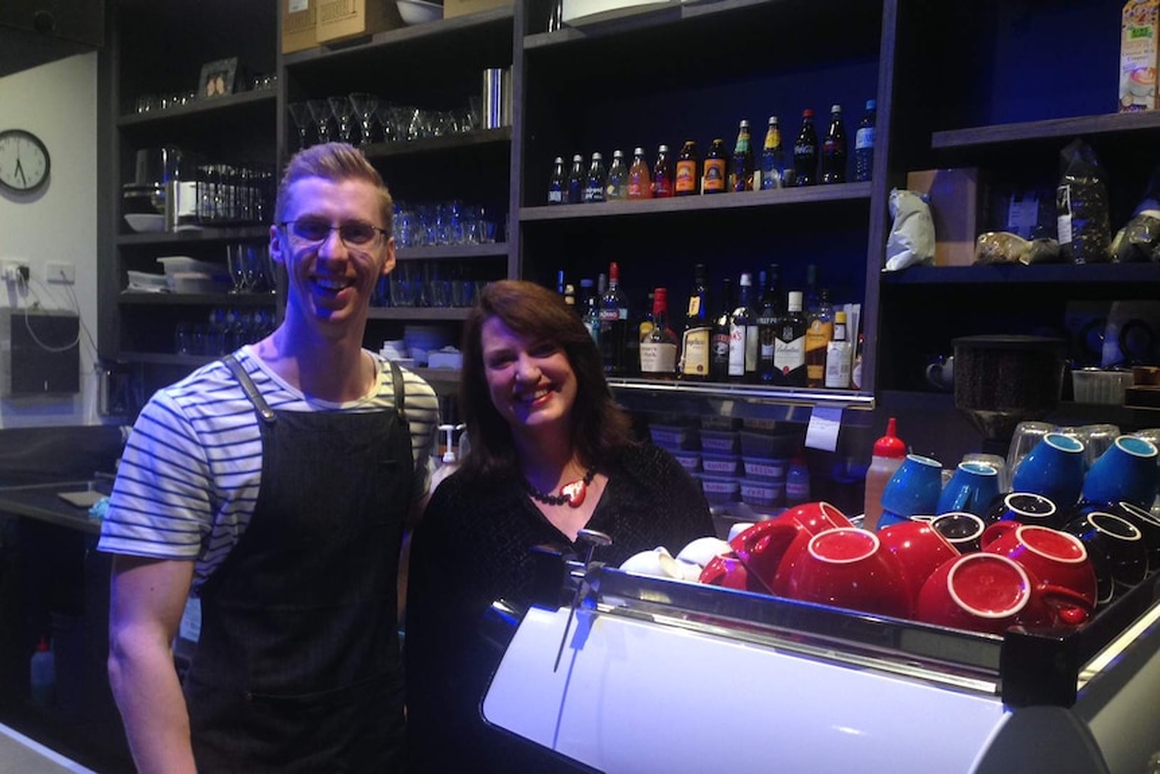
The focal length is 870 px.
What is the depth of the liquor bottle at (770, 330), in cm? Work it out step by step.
Edges: (770, 265), (770, 382)
Real size ≈ 29.3 cm
Size in pixels = 382 − 265 = 117 px
Distance from the camera = focal length × real size ÷ size in pixels = 870 × 29.3 ÷ 117 = 217.9 cm
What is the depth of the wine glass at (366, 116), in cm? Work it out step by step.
Edges: (358, 93), (371, 143)
Real size ≈ 16.7 cm
Size in pixels = √((371 − 358)² + (143 − 93)²) = 52 px
Distance from the camera = focal length × real size ÷ size in pixels = 870 × 16.7 ÷ 52 = 279.4 cm
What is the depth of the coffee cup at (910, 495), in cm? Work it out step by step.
Edges: (909, 454), (909, 519)
Real size ≈ 6.7 cm
Size in pixels = 519 − 454 = 65 px
Distance from the camera = focal length × real size ÷ size in pixels = 870 × 6.7 ÷ 65 = 89.7 cm
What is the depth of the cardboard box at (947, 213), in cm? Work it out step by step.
Edges: (942, 169), (942, 266)
Real size ≈ 20.6 cm
Size in pixels = 266 − 169 = 97 px
Distance from the camera = focal length × real size ÷ size in pixels = 870 × 20.6 ÷ 97 = 184.8 cm
